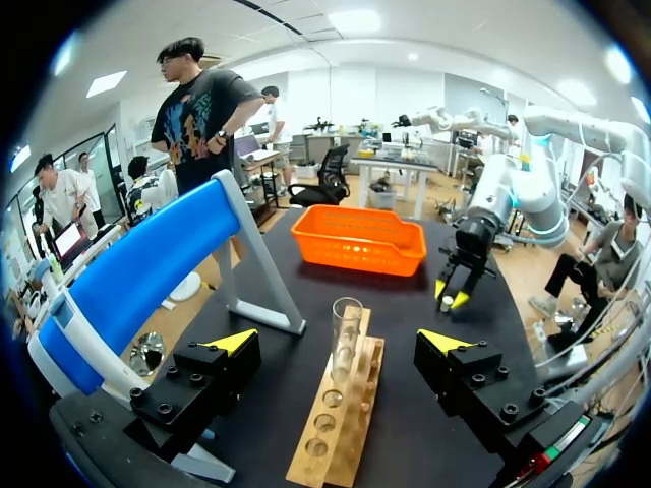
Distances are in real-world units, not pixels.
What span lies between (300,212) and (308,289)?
370 millimetres

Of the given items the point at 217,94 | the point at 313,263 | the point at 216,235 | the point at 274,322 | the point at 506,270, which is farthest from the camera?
the point at 506,270

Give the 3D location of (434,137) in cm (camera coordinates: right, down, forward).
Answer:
(211.0, -247.7, 375.9)

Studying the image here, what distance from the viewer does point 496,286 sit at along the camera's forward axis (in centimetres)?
42.3

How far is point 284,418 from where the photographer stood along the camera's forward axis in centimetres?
23.2

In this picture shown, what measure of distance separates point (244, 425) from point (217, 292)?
0.302m

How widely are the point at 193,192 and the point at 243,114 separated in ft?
2.537

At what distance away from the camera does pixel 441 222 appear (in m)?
2.301

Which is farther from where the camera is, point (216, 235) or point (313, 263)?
point (313, 263)

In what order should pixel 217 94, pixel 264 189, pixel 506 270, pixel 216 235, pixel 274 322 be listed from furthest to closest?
pixel 264 189 > pixel 506 270 > pixel 217 94 > pixel 274 322 > pixel 216 235

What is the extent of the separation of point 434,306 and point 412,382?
0.568 feet

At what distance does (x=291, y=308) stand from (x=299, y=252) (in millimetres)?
237

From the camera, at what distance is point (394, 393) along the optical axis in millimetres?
261

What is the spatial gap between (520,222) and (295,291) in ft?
11.178

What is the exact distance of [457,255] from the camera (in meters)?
0.383

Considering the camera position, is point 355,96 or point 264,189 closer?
point 264,189

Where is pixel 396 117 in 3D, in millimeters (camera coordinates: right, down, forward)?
(1359, -3065, 4001)

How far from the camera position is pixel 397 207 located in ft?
8.855

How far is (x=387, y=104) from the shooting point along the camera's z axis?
3874mm

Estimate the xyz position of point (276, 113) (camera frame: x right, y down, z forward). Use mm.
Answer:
(-733, -1745, 2189)

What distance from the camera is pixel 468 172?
3.411 meters

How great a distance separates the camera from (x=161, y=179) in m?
1.081

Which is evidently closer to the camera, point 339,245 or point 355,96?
point 339,245
